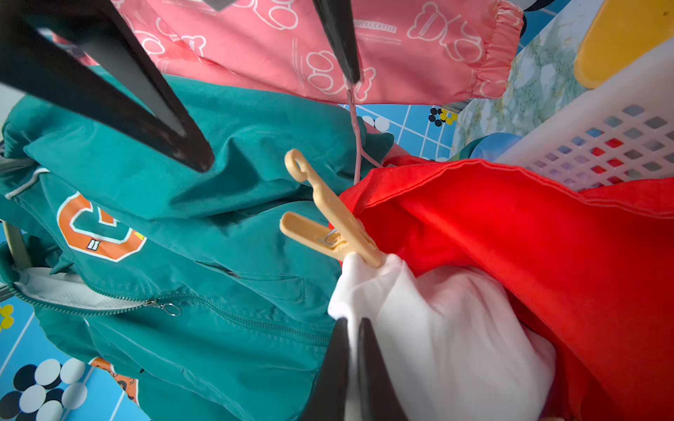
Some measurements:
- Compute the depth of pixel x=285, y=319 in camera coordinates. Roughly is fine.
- Approx. 296 millimeters.
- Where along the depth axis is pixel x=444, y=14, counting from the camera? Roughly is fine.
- Approx. 159 millimeters.
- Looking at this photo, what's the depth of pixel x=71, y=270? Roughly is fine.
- Approx. 290 millimeters.
